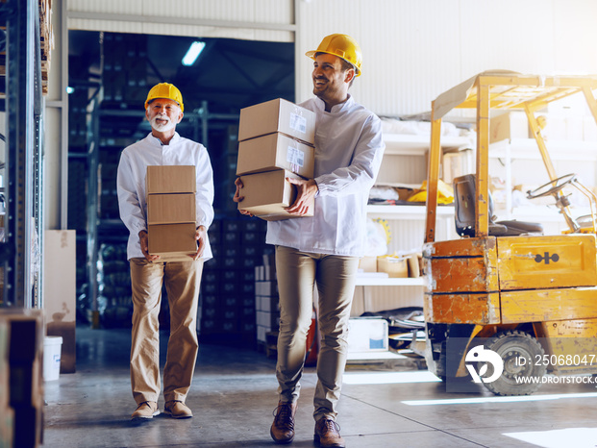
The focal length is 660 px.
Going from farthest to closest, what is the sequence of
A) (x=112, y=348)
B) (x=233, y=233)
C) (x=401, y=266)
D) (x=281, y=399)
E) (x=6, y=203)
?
(x=233, y=233) → (x=112, y=348) → (x=401, y=266) → (x=281, y=399) → (x=6, y=203)

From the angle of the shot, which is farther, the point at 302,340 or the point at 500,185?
the point at 500,185

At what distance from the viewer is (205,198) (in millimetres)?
4071

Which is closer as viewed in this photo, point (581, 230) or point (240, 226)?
point (581, 230)

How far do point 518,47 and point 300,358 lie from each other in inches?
239

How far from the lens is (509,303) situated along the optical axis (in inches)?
182

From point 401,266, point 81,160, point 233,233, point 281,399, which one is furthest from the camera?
point 81,160

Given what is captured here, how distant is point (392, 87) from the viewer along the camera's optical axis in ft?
25.2

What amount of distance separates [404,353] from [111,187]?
7.00m

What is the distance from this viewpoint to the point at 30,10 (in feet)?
9.34

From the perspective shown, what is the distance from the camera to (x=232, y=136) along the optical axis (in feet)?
35.1

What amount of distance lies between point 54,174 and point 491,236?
437cm

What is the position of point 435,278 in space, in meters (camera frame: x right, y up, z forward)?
(1.03, -0.41, 4.95)

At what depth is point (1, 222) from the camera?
402 centimetres

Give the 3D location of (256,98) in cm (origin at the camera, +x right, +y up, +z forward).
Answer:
(-84, 250, 1314)

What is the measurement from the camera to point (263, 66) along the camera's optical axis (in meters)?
12.6

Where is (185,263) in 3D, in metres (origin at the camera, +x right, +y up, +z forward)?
(-0.68, -0.24, 3.97)

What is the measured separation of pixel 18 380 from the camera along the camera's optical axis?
1.31 m

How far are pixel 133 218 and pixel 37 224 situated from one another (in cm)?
172

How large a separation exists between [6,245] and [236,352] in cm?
617

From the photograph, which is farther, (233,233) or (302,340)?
(233,233)

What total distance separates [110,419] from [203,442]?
933 mm

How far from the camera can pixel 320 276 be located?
3.40m
